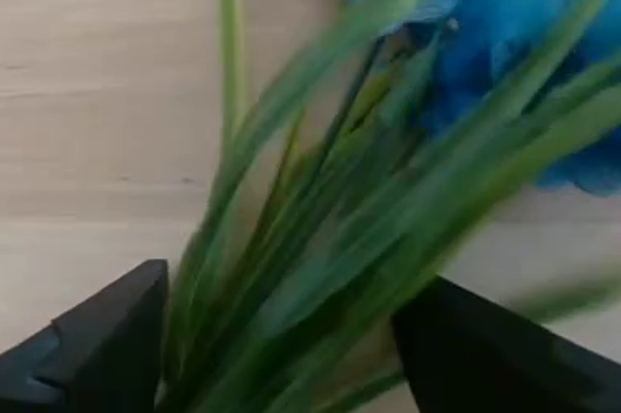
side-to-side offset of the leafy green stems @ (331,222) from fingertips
0.8 cm right

